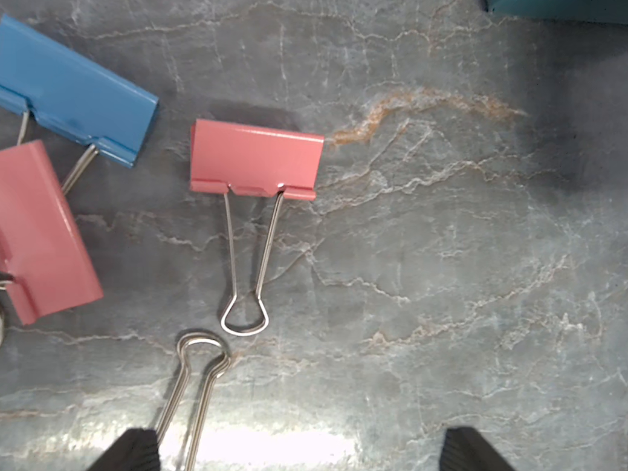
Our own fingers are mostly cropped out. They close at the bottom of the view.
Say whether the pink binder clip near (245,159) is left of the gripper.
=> yes
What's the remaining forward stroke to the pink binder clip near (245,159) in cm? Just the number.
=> 8.8
